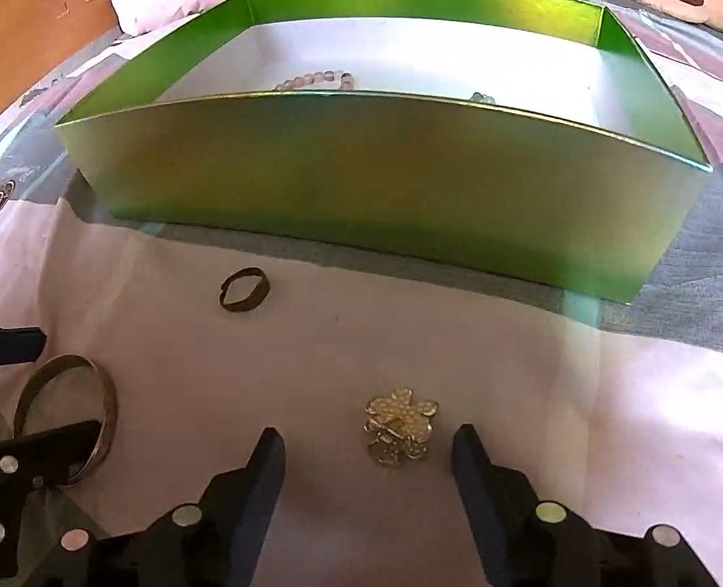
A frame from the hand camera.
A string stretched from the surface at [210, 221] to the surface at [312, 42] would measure 200 mm.
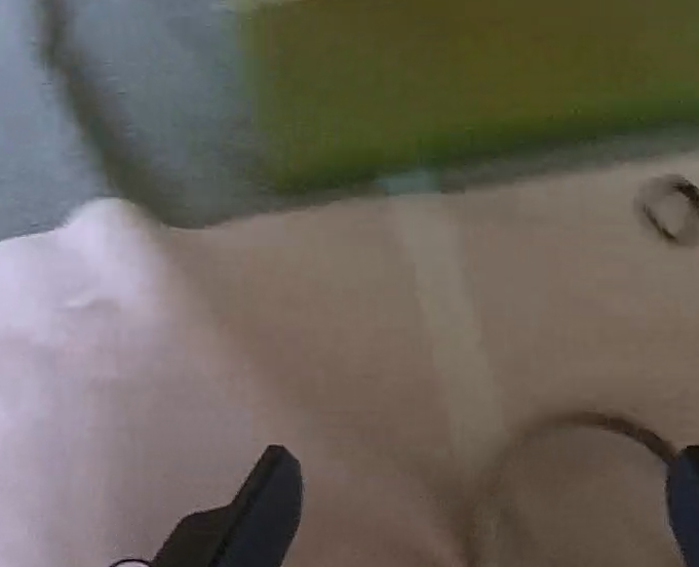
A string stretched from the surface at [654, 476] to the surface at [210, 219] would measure 142 mm.
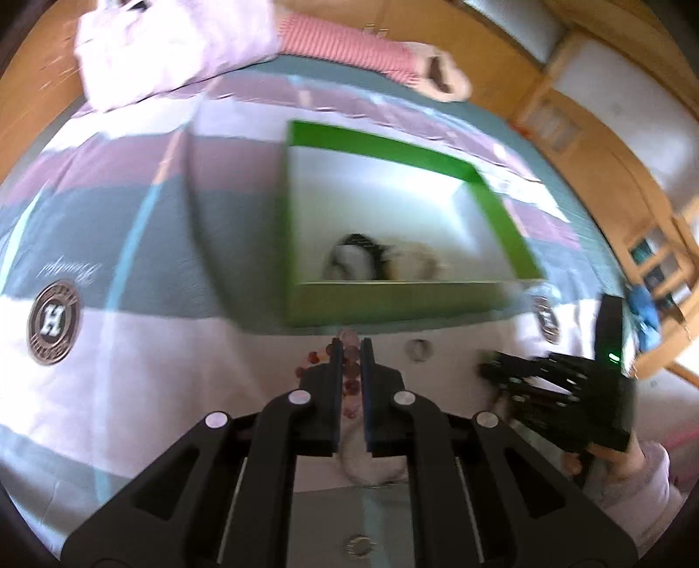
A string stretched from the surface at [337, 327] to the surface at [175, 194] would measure 214 mm.
